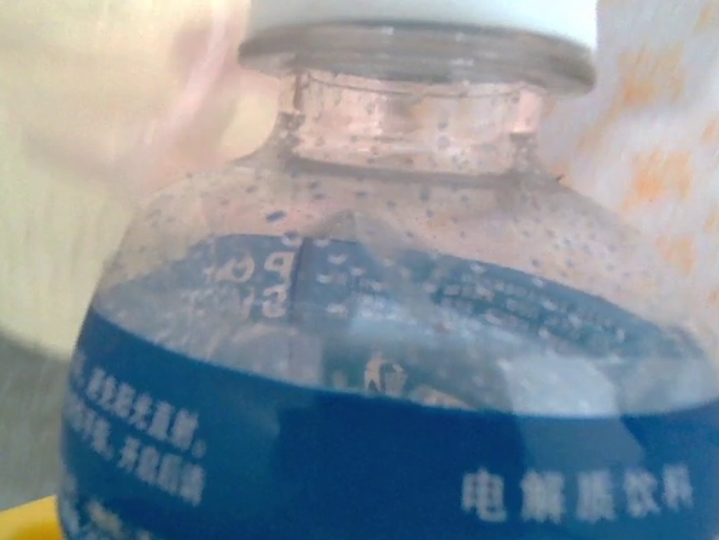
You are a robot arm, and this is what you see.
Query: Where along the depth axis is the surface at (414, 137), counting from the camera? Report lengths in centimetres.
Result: The depth is 7.8 cm.
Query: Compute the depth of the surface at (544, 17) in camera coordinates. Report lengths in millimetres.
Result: Approximately 72 mm.
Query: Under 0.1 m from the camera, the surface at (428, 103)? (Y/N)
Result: Y
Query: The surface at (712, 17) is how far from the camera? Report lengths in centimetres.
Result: It's roughly 41.6 cm from the lens.
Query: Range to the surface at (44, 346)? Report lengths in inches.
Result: Around 13.6 in.
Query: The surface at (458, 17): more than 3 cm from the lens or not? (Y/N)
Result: Y
